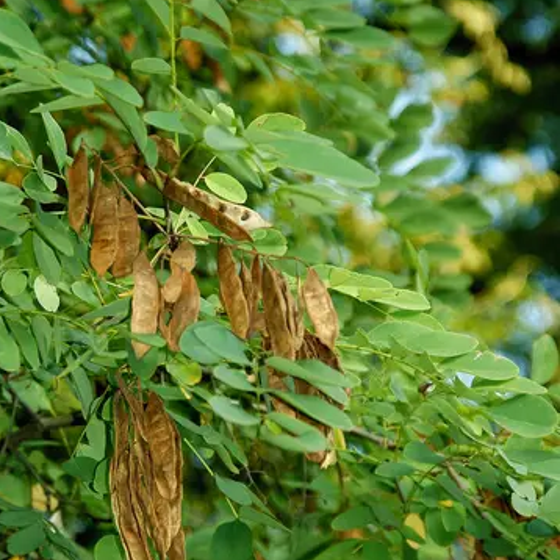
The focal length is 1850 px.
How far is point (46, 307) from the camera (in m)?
0.79
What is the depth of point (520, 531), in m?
0.87
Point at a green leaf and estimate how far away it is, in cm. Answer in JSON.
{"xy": [313, 157], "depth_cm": 73.5}
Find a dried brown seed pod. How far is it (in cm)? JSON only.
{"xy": [215, 208], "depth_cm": 73.2}
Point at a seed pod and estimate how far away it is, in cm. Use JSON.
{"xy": [129, 502], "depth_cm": 74.7}
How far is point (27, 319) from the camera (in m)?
0.81
